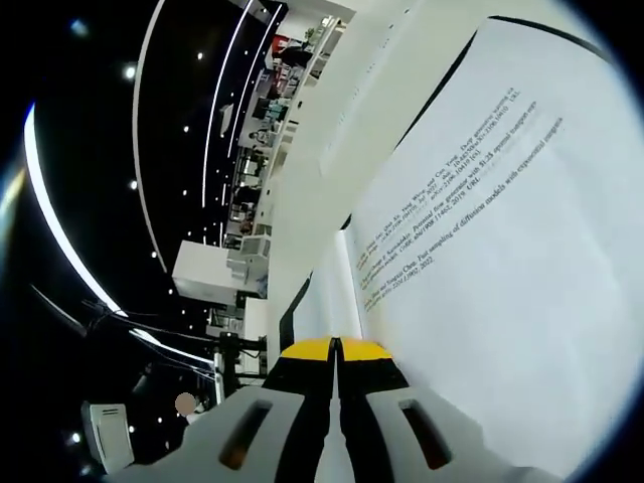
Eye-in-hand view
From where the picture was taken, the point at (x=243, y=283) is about 394cm away.
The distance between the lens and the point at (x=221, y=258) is 411cm.
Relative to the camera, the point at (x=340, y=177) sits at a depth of 22cm.
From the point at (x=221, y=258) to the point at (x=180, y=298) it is 161cm.
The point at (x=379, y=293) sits 10cm from the camera.
